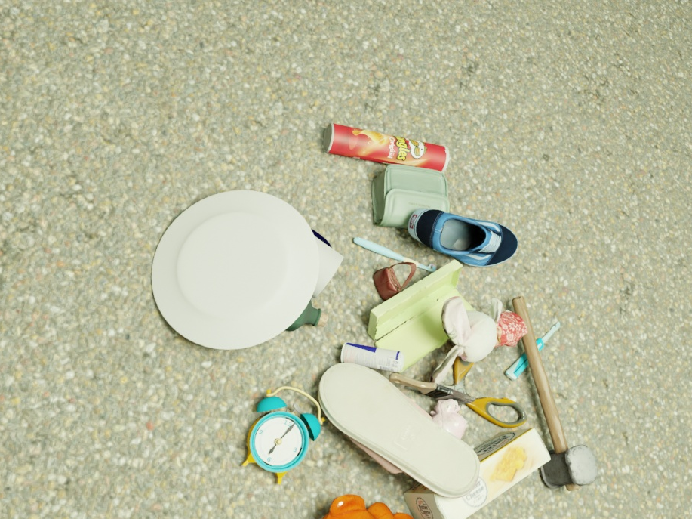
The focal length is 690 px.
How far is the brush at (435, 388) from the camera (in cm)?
108.1
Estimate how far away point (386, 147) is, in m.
1.167
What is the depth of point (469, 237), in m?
1.112
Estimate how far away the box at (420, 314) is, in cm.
113.2
